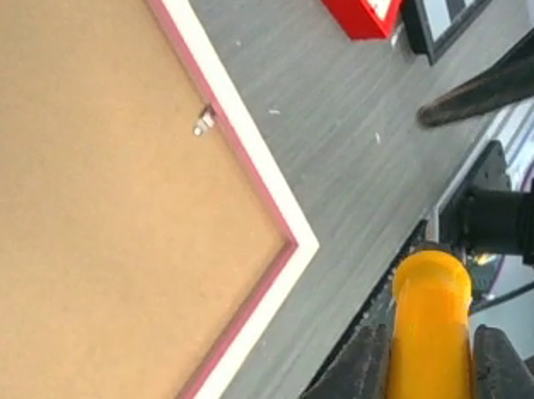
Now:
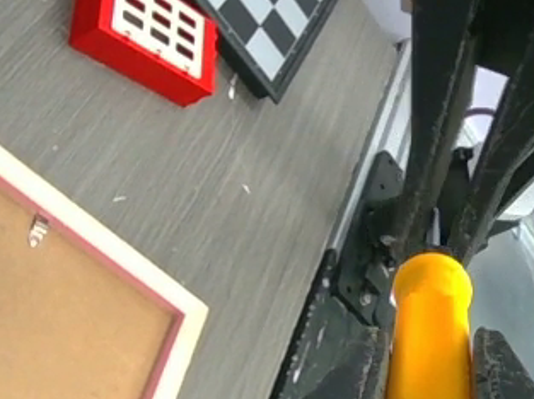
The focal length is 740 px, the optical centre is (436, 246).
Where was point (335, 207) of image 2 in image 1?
[441, 181]
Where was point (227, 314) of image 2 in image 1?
[326, 253]
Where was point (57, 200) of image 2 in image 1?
[229, 94]
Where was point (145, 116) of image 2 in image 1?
[319, 38]
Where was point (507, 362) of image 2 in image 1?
on the gripper
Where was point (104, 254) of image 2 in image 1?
[252, 164]
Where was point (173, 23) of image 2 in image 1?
out of view
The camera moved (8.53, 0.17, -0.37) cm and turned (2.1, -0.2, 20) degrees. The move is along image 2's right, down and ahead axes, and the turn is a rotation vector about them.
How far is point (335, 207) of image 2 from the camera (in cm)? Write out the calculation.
Match in image 1: (441, 181)
Lens distortion: small
With the camera's turn undone = (441, 181) rotated by (-2.1, 0.2, -20) degrees = (426, 209)
Parallax in x = 426 − 335 = 91 px
Pixels from centre = 426 − 436 = -10 px
Depth = (focal length × move right − pixels from centre × move ahead) / parallax = (740 × 8.53 − (-10) × (-0.37)) / 91 = (6312.2 − 3.7) / 91 = 6308.5 / 91 = 69.3 cm
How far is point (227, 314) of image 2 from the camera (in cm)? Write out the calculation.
Match in image 1: (326, 253)
Lens distortion: small
With the camera's turn undone = (326, 253) rotated by (-2.1, 0.2, -20) degrees = (342, 316)
Parallax in x = 342 − 227 = 115 px
Pixels from centre = 342 − 436 = -94 px
Depth = (focal length × move right − pixels from centre × move ahead) / parallax = (740 × 8.53 − (-94) × (-0.37)) / 115 = (6312.2 − 34.78) / 115 = 6277.42 / 115 = 54.6 cm
